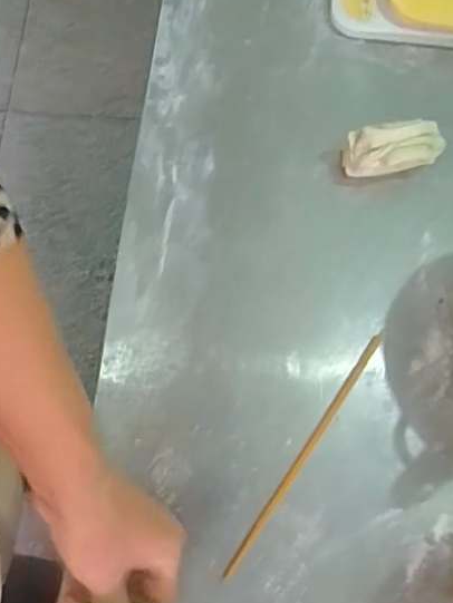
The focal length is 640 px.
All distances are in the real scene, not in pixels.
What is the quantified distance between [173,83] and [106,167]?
0.878 m

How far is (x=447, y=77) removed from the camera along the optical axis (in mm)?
647

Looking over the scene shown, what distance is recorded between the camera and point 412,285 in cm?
57.7

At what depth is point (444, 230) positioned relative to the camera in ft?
1.940

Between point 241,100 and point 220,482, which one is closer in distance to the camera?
point 220,482

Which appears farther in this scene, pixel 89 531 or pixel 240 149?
pixel 240 149

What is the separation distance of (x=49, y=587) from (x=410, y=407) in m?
0.726

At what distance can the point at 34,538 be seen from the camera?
3.983 feet

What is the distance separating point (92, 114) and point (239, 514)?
1230 mm

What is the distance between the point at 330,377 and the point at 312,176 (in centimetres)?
19.7

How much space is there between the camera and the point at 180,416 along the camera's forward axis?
0.551m

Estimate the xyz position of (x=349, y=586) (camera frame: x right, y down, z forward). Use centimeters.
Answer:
(9.8, 22.5, 50.5)

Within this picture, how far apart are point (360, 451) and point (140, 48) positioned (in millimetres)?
1369

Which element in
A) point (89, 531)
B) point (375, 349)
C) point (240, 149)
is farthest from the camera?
point (240, 149)

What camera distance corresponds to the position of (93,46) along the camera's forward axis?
5.198ft

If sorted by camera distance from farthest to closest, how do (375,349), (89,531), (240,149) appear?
(240,149)
(375,349)
(89,531)

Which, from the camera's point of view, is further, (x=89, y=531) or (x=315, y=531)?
(x=315, y=531)

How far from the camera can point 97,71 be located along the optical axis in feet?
5.113

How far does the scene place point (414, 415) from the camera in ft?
1.788

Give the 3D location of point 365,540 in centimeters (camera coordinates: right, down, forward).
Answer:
(11.3, 19.3, 51.6)

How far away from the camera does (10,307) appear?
1.220ft

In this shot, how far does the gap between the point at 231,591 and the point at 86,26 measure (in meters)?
1.473

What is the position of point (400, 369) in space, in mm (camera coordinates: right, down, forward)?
(154, 60, 558)
